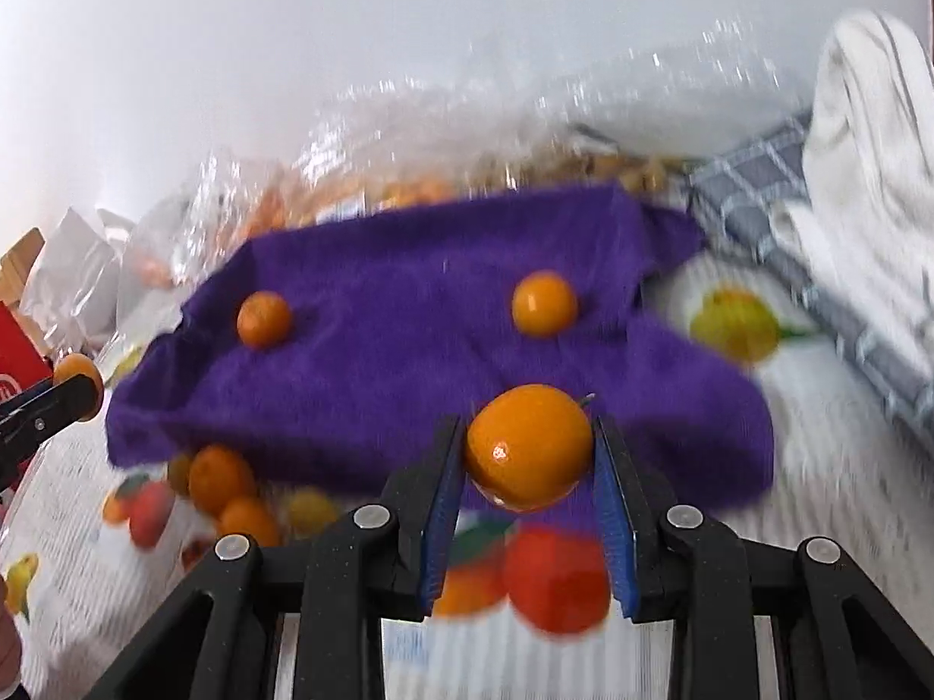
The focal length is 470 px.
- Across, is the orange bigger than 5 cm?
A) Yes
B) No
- B
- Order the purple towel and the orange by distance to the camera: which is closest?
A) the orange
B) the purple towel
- A
